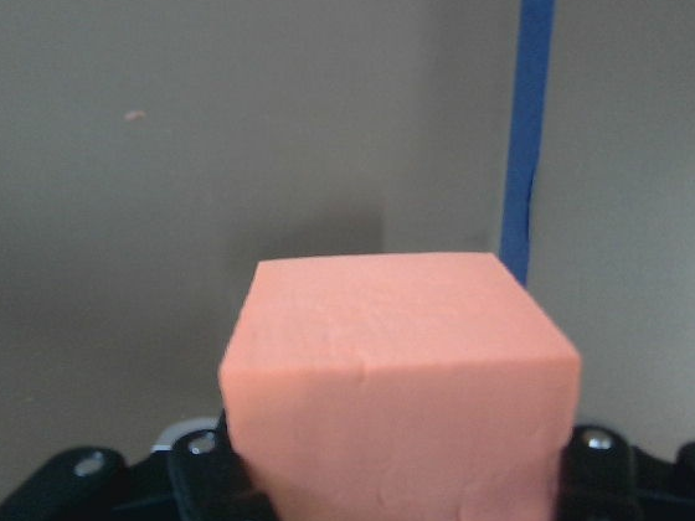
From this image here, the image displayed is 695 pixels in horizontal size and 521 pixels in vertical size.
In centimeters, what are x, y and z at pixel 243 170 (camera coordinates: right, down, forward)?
(-2.9, -2.6, 16.4)

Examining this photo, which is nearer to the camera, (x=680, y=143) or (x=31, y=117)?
(x=31, y=117)

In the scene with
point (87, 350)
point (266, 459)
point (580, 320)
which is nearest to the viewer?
point (266, 459)

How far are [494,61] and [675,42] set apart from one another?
0.056 metres

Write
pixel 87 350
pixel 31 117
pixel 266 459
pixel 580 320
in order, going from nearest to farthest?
pixel 266 459
pixel 31 117
pixel 87 350
pixel 580 320

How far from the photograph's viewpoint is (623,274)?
7.50 inches

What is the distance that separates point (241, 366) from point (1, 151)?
0.101 m

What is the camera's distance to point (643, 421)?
0.686 feet

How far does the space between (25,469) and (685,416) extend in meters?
0.225

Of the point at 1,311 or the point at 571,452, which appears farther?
the point at 1,311

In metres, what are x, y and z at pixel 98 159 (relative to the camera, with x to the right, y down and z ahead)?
(-0.068, -0.028, 0.157)

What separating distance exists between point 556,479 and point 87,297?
13.3 cm

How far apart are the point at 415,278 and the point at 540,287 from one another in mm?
61

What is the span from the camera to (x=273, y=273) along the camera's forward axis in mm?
148

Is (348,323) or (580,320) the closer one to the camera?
(348,323)

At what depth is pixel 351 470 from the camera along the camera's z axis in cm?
10.9

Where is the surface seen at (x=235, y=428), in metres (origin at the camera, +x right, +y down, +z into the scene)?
(-0.020, 0.030, 0.105)

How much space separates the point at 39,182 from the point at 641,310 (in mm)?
190

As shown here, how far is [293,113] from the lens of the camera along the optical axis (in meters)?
0.161

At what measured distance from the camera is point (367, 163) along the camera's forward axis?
0.551ft

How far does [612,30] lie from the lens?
166 mm

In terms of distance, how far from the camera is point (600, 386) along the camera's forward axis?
20.2 cm

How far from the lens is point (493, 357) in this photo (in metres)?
0.108
